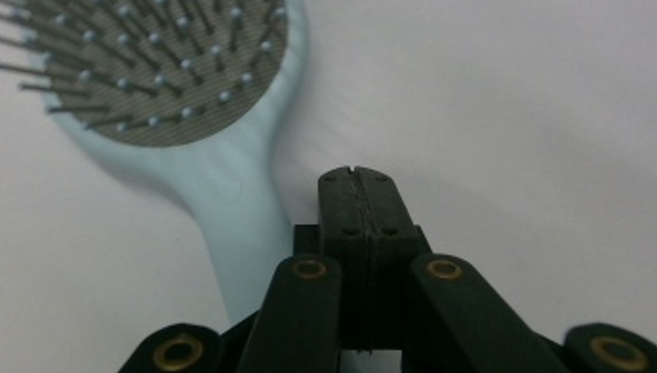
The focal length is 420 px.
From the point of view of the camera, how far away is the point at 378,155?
13.3cm

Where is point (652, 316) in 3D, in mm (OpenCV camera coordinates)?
(105, 42, 138)

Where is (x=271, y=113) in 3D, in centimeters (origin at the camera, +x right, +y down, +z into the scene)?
(-1.4, -1.8, 9.9)

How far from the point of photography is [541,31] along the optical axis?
144 millimetres

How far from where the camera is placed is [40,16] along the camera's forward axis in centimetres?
8.9

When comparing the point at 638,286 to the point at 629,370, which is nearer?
the point at 629,370

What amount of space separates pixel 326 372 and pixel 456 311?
0.022 metres

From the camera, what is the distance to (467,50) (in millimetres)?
140

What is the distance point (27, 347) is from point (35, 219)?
0.035 meters

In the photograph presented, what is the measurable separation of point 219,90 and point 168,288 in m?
0.060

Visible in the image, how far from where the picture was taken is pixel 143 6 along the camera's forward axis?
0.091 metres

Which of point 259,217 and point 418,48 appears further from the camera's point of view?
point 418,48

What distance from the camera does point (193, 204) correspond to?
0.311 feet

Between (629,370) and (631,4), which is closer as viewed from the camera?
(629,370)

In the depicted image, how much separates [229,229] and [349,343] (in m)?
0.037

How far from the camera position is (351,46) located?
0.440ft

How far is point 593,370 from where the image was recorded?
5.3 centimetres

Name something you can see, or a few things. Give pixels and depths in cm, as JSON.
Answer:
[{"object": "hairbrush", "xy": [153, 63], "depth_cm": 9.2}]
